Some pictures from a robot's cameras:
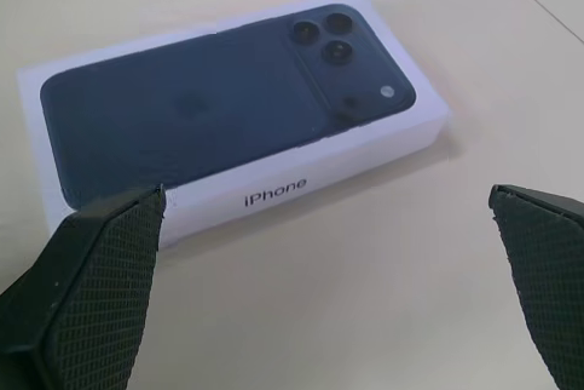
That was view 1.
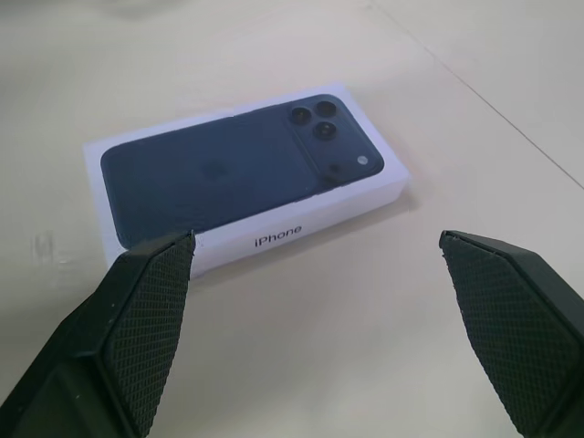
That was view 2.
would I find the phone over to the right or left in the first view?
left

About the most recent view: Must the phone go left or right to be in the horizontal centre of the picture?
right

